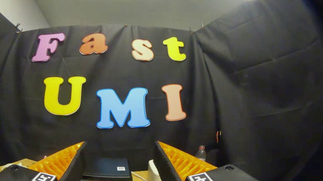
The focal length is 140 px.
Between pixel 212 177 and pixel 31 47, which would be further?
pixel 31 47

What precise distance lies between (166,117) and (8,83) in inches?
51.97

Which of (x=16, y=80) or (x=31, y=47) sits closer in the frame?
(x=16, y=80)

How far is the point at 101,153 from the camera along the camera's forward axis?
2.494 feet

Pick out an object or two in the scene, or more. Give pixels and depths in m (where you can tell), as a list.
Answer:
- clear bottle (200, 152)
- small label (121, 169): 0.437 m
- thin white cable (138, 176)
- square marker tag (43, 178): 0.046 m

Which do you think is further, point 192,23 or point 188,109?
point 192,23

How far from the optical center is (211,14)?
255.6 cm

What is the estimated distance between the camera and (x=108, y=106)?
34.61 inches

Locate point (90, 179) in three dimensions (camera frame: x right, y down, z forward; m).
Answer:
(-0.208, 0.349, 0.331)

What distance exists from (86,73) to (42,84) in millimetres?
378

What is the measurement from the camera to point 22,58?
2.462 ft

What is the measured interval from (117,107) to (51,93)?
0.505 meters

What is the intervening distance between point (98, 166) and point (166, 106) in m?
0.664

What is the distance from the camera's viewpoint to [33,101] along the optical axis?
69.9cm

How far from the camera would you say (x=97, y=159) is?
0.516 meters

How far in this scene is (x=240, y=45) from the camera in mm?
861

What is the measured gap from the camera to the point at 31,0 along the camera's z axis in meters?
1.330

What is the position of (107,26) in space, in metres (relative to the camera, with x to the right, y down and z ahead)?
(-0.479, -0.717, 1.156)
